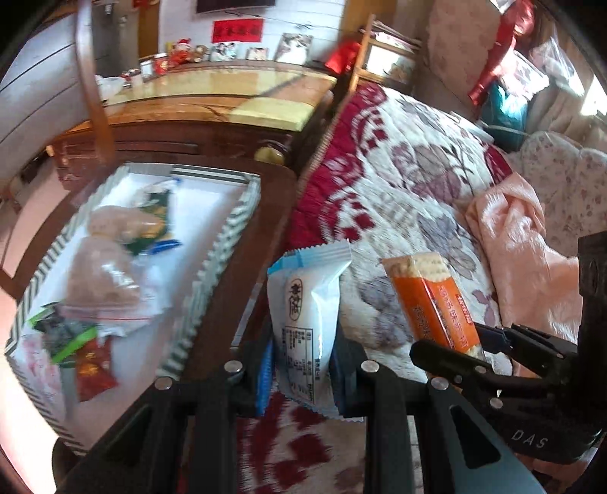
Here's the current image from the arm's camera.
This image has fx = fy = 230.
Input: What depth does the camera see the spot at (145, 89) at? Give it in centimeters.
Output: Roughly 63.1 cm
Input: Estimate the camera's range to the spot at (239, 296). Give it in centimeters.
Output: Roughly 20.7 cm
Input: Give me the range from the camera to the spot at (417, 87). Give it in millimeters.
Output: Roughly 947 mm
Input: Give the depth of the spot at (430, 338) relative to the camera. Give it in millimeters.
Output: Roughly 128 mm
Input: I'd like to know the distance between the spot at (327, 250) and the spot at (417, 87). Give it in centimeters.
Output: Roughly 148.2 cm
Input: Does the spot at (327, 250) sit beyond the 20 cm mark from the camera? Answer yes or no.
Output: No
